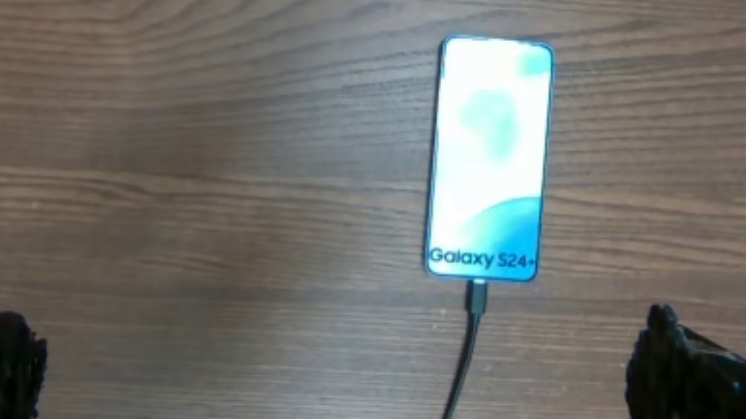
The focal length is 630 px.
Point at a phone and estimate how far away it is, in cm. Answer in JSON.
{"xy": [493, 82], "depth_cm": 41.3}
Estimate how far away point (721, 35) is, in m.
0.43
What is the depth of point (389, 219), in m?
0.41
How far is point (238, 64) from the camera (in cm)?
41.0
